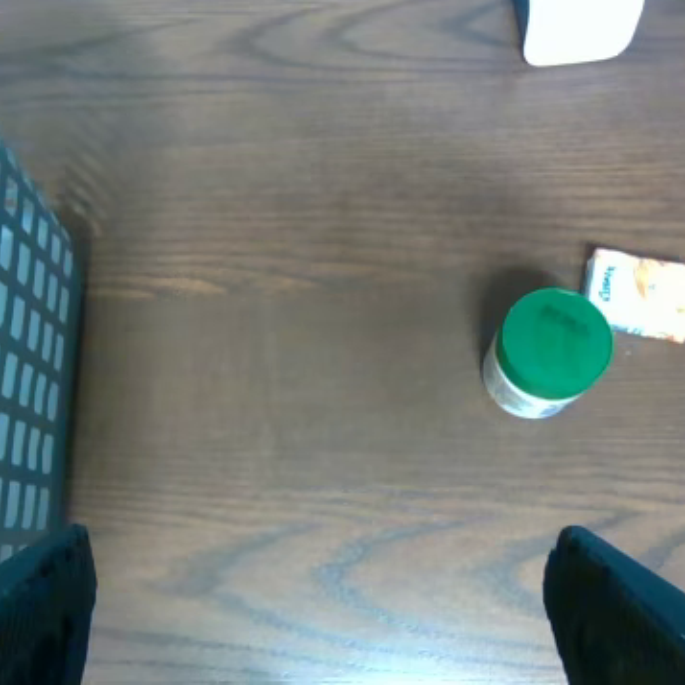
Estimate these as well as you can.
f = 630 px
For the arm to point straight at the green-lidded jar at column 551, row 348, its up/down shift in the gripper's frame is 96 mm down.
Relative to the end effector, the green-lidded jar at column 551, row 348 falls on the right.
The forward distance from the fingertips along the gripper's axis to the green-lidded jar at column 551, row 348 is 261 mm.
